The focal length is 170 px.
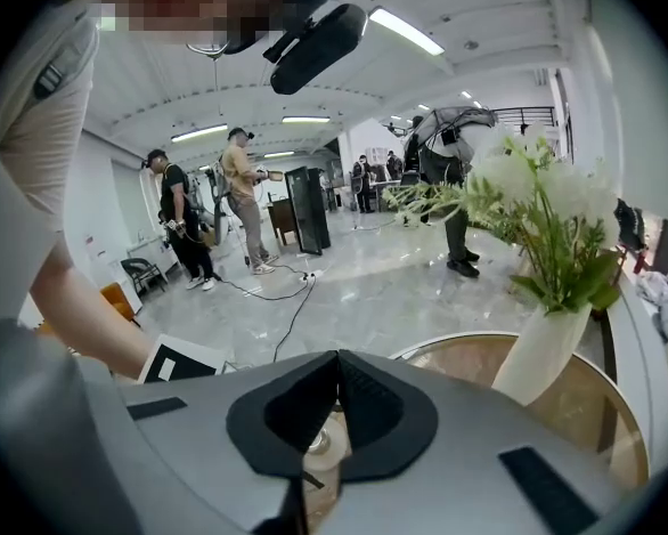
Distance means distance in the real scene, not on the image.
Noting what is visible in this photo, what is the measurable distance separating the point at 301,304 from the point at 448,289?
3.765 feet

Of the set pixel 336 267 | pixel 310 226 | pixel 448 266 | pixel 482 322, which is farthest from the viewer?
pixel 310 226

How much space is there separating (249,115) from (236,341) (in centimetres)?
456.8

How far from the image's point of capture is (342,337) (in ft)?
3.174

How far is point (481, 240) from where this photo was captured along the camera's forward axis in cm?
181.4

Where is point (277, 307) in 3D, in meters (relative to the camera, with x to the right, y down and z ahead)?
(-0.457, 0.323, 1.338)

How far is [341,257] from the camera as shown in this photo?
2053mm

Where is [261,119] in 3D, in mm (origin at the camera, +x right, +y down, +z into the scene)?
(-1809, -3609, 3225)

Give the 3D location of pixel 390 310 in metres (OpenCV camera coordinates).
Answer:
(0.373, 0.289, 1.085)

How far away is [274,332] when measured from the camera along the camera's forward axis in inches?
42.76

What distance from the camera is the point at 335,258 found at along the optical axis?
6.703 ft

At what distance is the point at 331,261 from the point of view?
6.457 feet

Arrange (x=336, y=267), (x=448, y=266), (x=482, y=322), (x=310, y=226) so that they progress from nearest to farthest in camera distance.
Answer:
(x=482, y=322) → (x=448, y=266) → (x=336, y=267) → (x=310, y=226)

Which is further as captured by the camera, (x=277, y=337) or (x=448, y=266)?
(x=448, y=266)

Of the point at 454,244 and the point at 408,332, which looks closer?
the point at 408,332

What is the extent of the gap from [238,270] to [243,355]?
159.8 centimetres

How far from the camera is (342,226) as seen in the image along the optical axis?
139.40 inches

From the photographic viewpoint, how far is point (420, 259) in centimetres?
165.3

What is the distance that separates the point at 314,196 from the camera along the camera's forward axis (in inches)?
77.34

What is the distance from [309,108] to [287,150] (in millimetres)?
1478

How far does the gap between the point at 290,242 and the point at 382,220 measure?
1957 mm

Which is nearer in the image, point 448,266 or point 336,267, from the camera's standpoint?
point 448,266

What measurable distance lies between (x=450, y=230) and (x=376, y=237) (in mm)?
1315
